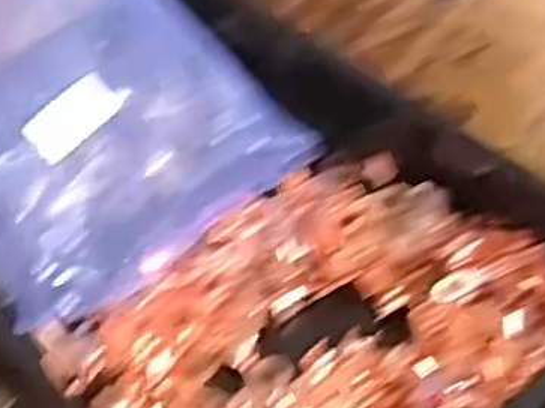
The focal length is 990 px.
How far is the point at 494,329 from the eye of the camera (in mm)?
470

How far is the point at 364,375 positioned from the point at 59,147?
0.207 meters

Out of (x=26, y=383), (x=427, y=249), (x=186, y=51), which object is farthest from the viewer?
(x=186, y=51)

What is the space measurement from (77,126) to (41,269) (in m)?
0.080

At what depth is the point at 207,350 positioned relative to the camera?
511 mm

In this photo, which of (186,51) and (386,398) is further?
(186,51)

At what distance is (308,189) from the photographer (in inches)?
22.37

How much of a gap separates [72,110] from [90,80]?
0.019m

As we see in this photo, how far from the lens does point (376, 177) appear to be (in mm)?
564

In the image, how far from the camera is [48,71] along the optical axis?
577 millimetres

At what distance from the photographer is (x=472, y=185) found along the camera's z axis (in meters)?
0.519

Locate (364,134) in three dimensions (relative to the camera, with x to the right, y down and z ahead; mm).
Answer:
(56, -42, 604)

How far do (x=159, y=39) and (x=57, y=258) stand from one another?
0.136 meters

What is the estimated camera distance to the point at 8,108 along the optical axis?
0.566m

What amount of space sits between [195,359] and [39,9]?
0.254m

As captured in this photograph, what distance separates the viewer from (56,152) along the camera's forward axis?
544 millimetres

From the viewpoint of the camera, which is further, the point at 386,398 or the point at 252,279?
the point at 252,279

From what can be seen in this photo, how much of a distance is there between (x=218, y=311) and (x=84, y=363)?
0.074m

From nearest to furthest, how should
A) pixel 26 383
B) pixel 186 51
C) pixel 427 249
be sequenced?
pixel 26 383 → pixel 427 249 → pixel 186 51

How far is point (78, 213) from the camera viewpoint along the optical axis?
54.6 cm

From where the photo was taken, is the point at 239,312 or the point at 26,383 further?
the point at 239,312

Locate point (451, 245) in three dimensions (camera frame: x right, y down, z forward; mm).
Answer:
(91, 21, 500)

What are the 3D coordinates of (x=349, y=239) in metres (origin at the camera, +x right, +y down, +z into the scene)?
(0.042, 0.019, 0.534)
